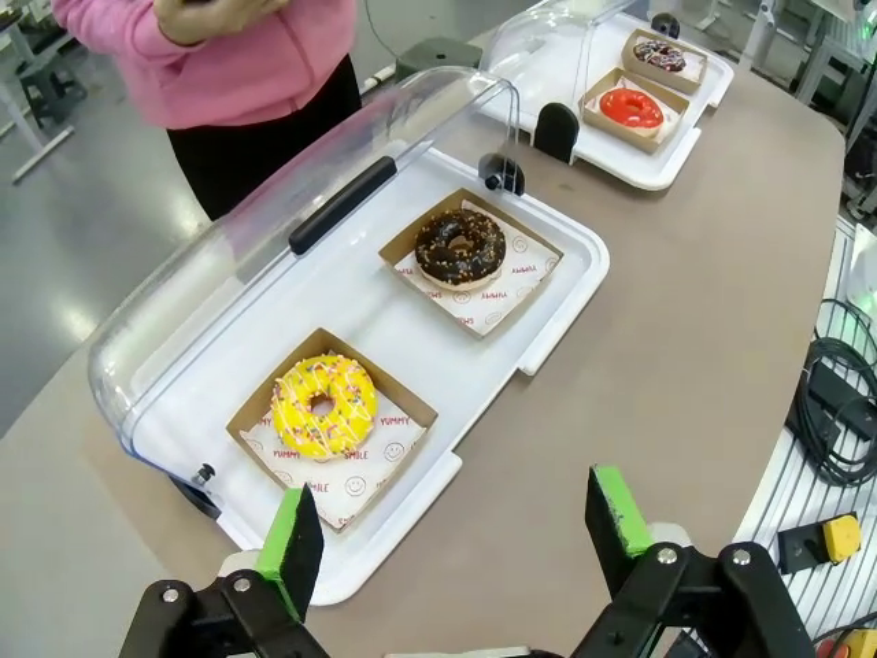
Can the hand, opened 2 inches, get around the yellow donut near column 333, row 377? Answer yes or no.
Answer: No.
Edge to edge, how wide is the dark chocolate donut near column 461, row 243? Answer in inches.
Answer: 3.5 inches.
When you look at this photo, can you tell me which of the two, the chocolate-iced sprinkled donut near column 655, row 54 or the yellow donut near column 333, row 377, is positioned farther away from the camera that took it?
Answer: The chocolate-iced sprinkled donut.
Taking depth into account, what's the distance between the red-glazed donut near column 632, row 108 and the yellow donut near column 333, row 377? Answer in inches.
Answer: 20.9 inches.
